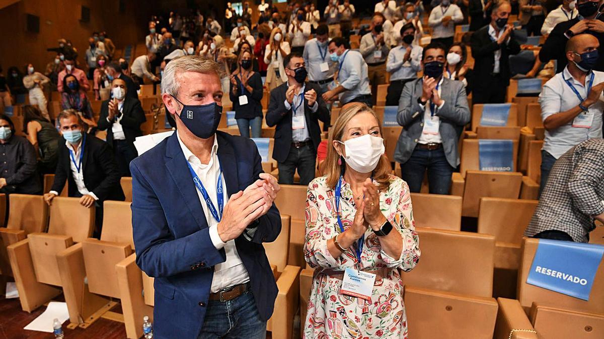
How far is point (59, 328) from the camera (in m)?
1.811
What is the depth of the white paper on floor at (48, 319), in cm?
208.4
